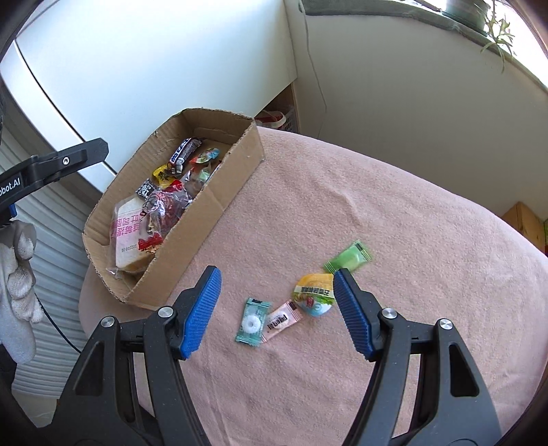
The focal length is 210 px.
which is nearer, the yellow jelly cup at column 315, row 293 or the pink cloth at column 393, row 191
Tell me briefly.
The yellow jelly cup sits closer.

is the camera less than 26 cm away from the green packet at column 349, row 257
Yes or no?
Yes.

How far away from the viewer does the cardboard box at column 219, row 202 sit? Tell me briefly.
Looks like 23.6 cm.

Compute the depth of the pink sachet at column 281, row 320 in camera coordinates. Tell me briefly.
I'd say 18.4 cm.

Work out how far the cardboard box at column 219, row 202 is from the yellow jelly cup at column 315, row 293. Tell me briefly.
The distance is about 14.2 cm.

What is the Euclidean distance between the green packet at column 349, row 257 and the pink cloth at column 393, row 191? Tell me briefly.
They're about 10.2 cm apart.

